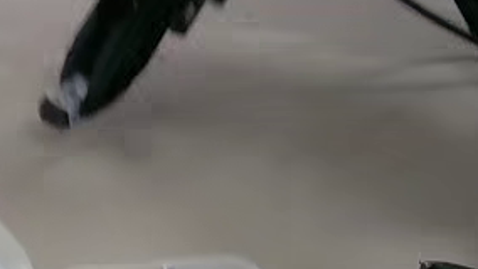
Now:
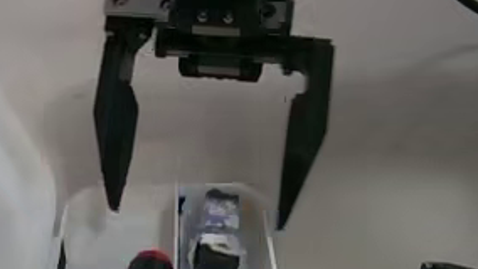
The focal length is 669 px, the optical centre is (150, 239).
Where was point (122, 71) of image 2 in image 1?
moved
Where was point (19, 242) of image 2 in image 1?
out of view
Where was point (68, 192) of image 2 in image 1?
out of view
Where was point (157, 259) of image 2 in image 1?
out of view
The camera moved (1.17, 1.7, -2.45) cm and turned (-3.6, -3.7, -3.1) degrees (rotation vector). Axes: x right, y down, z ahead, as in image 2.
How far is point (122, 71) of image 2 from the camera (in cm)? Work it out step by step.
Match in image 1: it moved, so can't triangulate
Estimated depth ≈ 26.2 cm
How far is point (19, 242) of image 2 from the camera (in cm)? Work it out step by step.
Match in image 1: out of view, so can't triangulate
Estimated depth ≈ 25.4 cm
